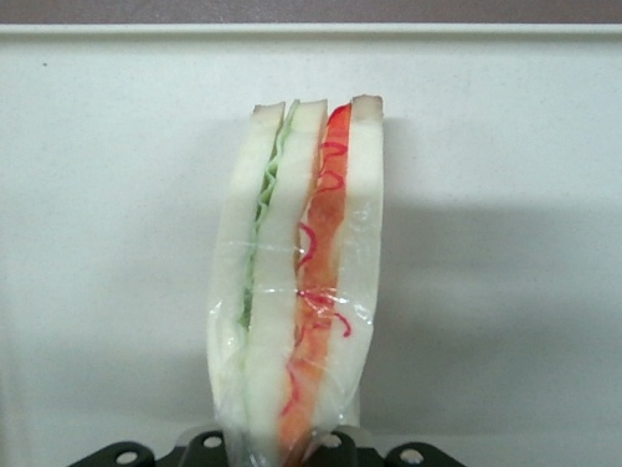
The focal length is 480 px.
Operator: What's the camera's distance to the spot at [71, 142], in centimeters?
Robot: About 21.7cm from the camera.
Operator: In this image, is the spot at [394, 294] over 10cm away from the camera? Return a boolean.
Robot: true
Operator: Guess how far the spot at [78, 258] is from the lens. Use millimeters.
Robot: Estimated at 228mm.
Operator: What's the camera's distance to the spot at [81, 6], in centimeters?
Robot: Somewhere near 20.5cm.
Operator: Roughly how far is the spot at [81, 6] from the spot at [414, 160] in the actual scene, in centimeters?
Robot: It's about 15.4cm.
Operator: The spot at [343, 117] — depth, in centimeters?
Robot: 16.8cm, roughly.
